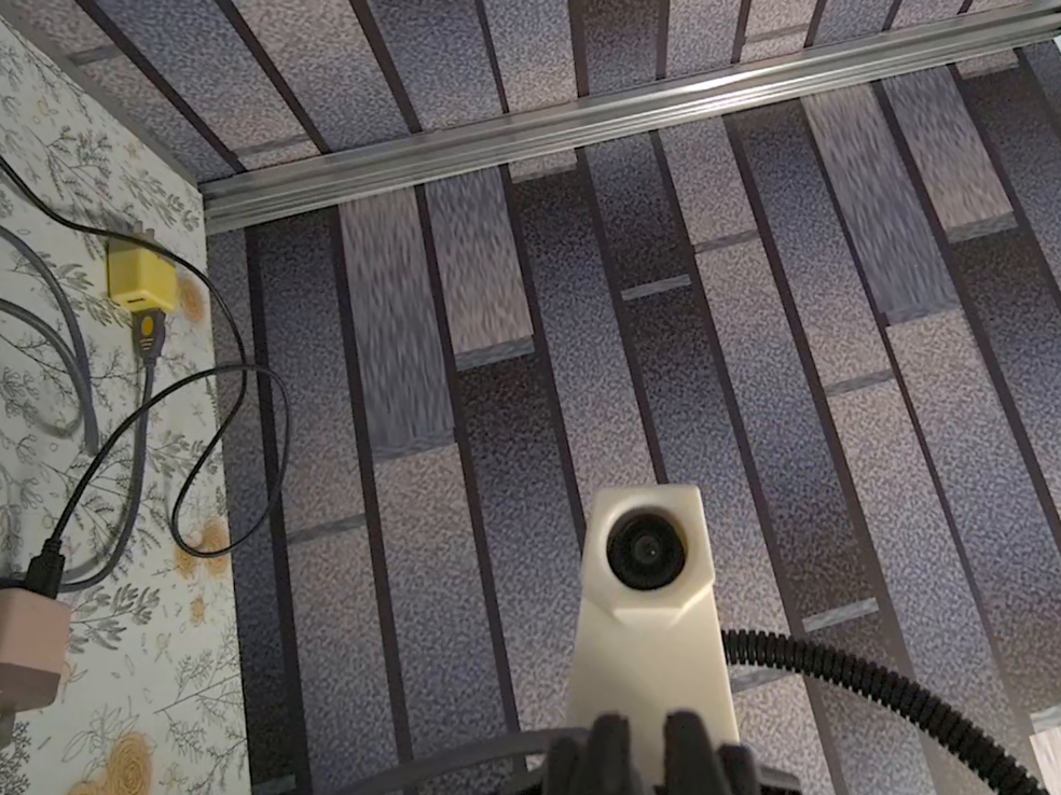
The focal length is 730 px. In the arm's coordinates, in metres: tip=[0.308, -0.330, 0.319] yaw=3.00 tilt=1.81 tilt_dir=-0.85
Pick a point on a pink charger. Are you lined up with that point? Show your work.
Pink charger: at (0, 649)
Spot straight below the gripper: left of the image
Offset right in the image ≈ -0.105 m, after correcting for the viewing angle (in raw pixels, the point is right of the landing spot)
Offset up in the image ≈ 0.245 m
Image right, in the arm's axes = (cos(yaw), sin(yaw)) = (cos(3.00), sin(3.00)) = (-0.990, 0.141)
Image up, in the arm's axes = (-sin(yaw), cos(yaw)) = (-0.141, -0.990)
Move = offset right × image right + offset up × image up = -0.105 × (-0.990, 0.141) + 0.245 × (-0.141, -0.990) = (0.069, -0.257) m
New position = tip + move = (0.308, -0.330) + (0.069, -0.257) = (0.377, -0.587) m
Distance to move = √(0.069² + (-0.257)²) = 0.266 m
Lined up (within 0.02 m)? 0.266 ≥ 0.02, so no
